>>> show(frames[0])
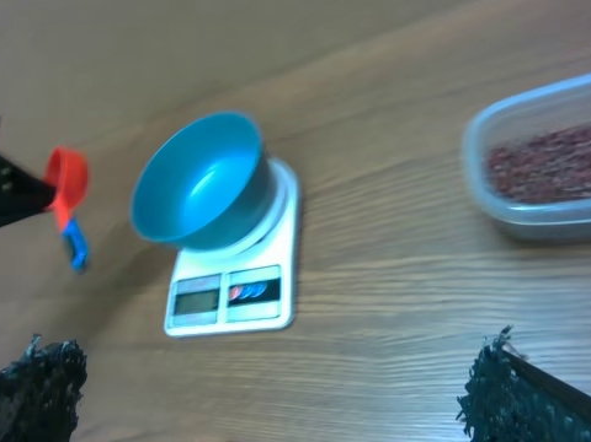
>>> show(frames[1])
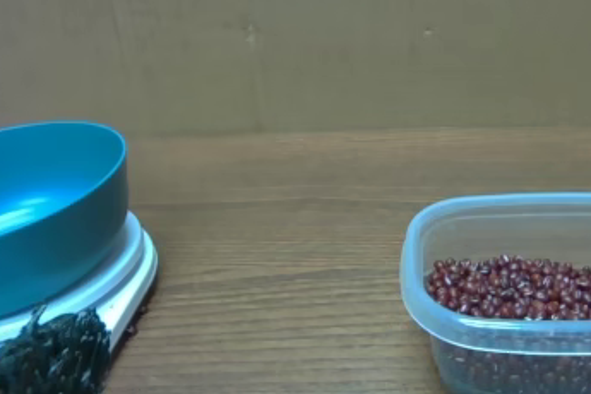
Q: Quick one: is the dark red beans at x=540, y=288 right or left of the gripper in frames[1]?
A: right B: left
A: A: right
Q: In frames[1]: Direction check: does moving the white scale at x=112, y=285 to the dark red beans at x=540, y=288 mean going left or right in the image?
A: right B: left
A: A: right
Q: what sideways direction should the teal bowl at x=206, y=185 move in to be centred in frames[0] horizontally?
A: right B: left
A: A: right
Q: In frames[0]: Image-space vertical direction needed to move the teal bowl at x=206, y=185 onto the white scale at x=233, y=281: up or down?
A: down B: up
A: A: down
